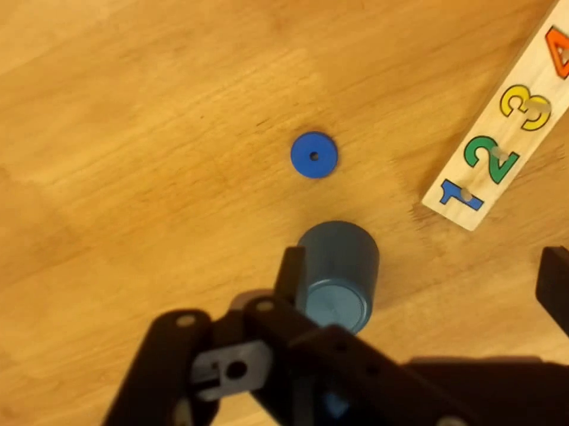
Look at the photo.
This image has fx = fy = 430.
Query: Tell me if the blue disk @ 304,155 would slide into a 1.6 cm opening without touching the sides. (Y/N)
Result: N
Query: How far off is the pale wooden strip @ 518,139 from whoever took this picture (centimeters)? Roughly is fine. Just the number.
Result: 35
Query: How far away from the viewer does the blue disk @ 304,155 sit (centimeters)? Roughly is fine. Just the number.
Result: 35
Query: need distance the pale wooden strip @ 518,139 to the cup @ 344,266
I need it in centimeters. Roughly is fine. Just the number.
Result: 17
